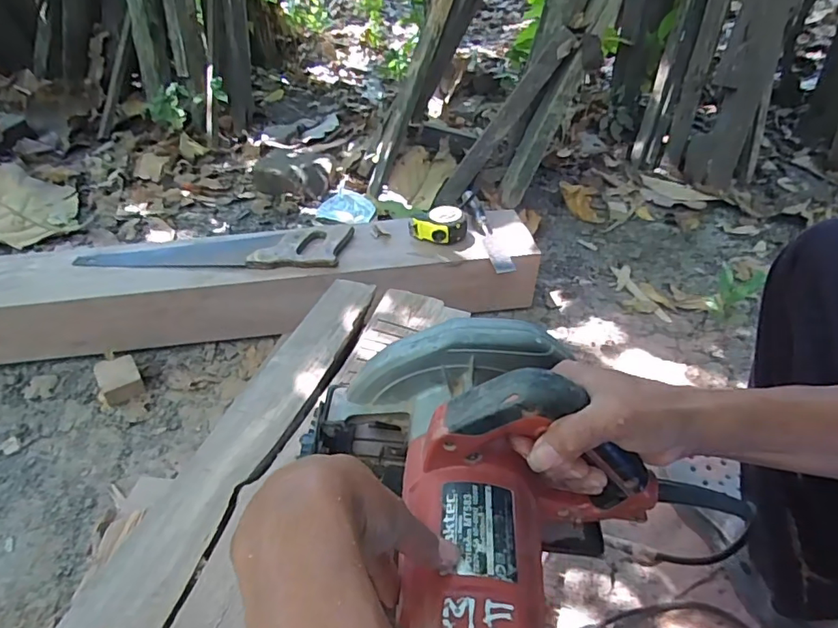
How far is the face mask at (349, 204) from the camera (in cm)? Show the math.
Edge pixels: (318, 207), (376, 214)
Real size: about 15.6 cm
Size in the image = sqrt((376 - 318)^2 + (214 - 207)^2) = 58 px
Focal length: about 520 px
Distance from the camera = focal length * real size / size in the image = 520 * 15.6 / 58 = 139.9 cm
